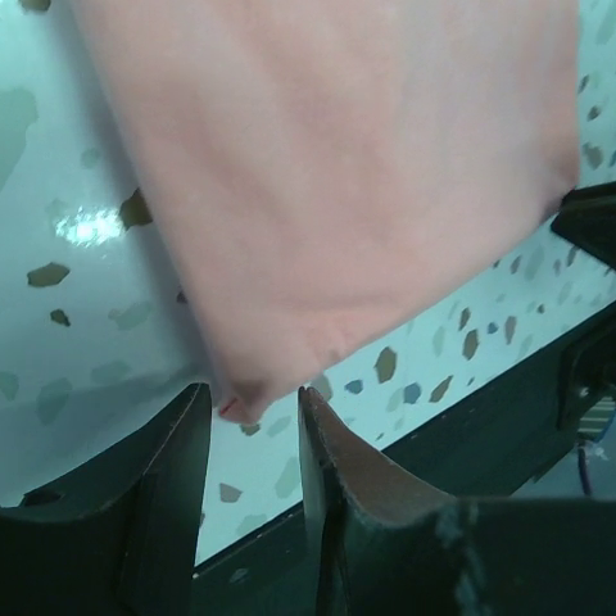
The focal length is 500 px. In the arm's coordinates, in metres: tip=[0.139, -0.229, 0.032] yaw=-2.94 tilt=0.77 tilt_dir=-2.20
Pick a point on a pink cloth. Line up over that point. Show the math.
Pink cloth: at (342, 157)
Where the gripper would land: (238, 384)
Offset right in the picture ≈ 0.038 m
Offset up in the picture ≈ 0.067 m
Picture right, in the arm's axes = (cos(yaw), sin(yaw)) = (cos(-2.94), sin(-2.94)) = (-0.980, -0.200)
Picture up, in the arm's axes = (-sin(yaw), cos(yaw)) = (0.200, -0.980)
Move = offset right × picture right + offset up × picture up = 0.038 × (-0.980, -0.200) + 0.067 × (0.200, -0.980) = (-0.024, -0.073) m
New position = tip + move = (0.139, -0.229) + (-0.024, -0.073) = (0.115, -0.302) m
Length of the move = √((-0.024)² + (-0.073)²) = 0.077 m
Lined up already (within 0.02 m)? 0.077 ≥ 0.02, so no
